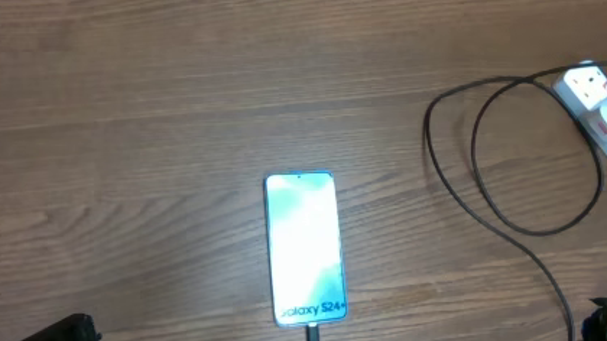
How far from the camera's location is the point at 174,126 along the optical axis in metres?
0.51

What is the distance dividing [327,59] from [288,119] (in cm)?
9.2

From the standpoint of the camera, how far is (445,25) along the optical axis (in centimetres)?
60.8

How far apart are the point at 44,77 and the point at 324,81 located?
301 millimetres

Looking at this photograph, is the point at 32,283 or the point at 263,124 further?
the point at 263,124

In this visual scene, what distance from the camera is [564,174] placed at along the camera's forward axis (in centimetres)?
58.3

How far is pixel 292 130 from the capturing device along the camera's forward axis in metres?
0.53

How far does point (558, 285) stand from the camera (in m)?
0.54

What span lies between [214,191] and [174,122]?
0.09 meters

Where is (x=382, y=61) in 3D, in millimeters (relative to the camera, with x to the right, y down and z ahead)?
(98, -135, 578)

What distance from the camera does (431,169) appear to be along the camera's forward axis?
0.55 m

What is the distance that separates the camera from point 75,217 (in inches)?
18.62

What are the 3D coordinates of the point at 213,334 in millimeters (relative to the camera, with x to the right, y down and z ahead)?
(-88, 162, 466)

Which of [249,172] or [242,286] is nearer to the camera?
[242,286]

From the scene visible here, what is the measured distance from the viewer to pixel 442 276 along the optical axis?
20.52 inches

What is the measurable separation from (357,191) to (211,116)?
0.597ft

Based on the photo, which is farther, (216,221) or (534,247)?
(534,247)

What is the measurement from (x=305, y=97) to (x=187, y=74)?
135 millimetres

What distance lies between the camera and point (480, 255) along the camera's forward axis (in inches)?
21.07

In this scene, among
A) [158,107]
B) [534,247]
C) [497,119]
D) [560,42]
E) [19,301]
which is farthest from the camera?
[560,42]

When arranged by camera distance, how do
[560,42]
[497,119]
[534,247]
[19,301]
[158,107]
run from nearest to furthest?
[19,301], [158,107], [534,247], [497,119], [560,42]

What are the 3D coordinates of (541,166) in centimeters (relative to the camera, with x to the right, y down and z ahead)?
(30.2, -0.5, 58.0)

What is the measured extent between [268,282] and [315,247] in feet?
0.20
